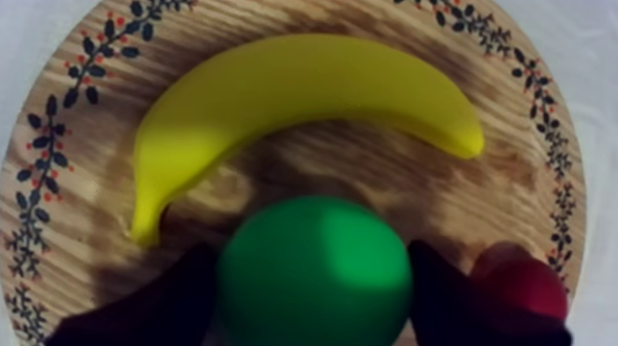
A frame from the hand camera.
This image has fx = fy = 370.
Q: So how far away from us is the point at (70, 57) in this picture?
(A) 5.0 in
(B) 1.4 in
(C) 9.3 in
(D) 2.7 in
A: (A)
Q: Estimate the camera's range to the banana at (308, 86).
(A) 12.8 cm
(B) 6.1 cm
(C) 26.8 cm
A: (A)
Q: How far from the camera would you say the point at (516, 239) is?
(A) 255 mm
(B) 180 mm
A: (B)
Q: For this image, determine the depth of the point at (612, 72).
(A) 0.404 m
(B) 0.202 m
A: (B)
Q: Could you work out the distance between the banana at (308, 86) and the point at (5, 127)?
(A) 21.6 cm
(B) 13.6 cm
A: (B)
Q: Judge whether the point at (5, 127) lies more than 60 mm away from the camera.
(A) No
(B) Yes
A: (B)
